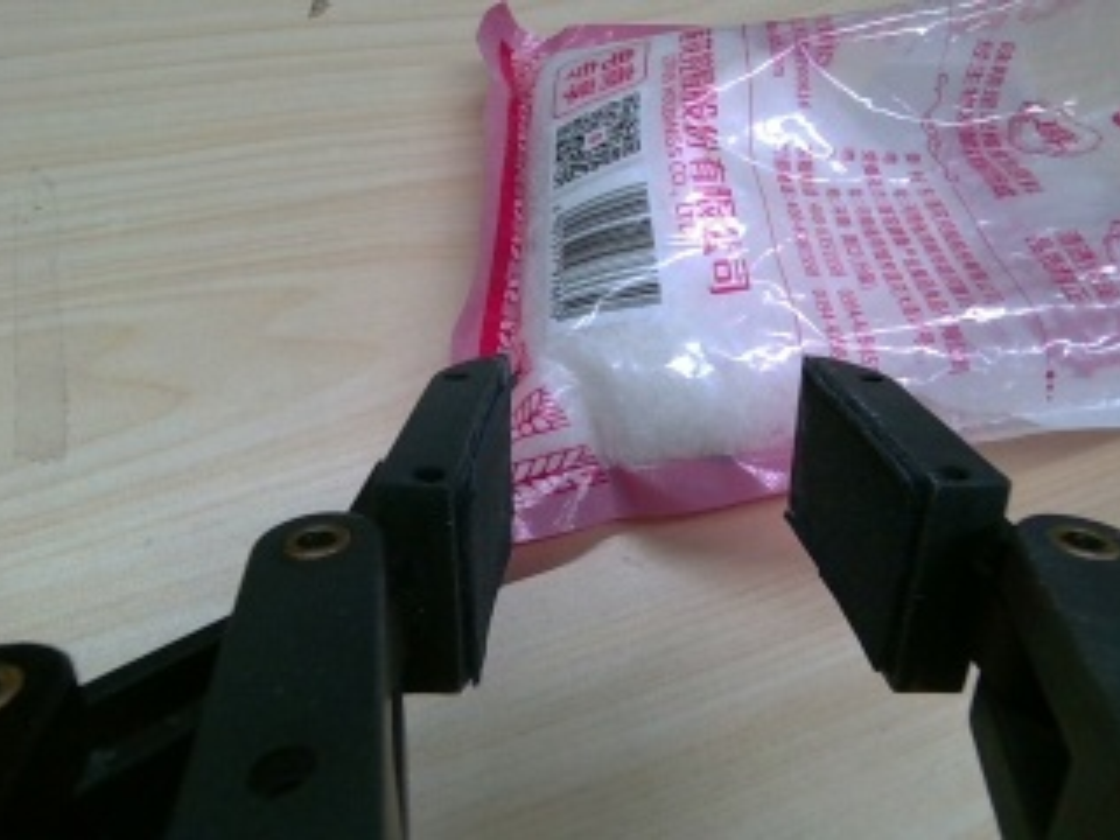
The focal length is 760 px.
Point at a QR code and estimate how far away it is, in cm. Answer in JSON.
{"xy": [596, 138], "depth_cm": 16.7}
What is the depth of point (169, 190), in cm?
19.3
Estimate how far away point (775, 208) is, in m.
0.15
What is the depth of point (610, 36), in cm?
20.4
